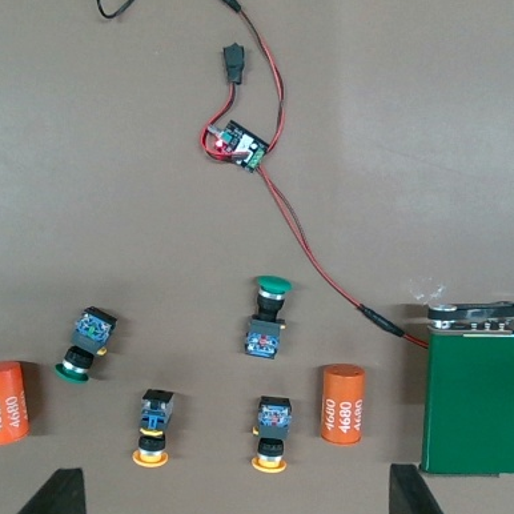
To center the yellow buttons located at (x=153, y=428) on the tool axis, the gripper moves 120 millimeters to the left and 129 millimeters down.
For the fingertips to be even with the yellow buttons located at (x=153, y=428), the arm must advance 384 millimeters.
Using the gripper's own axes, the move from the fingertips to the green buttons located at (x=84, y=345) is 192 millimeters to the left, 39 millimeters down and 385 millimeters forward.
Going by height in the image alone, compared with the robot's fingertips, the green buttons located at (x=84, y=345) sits higher.
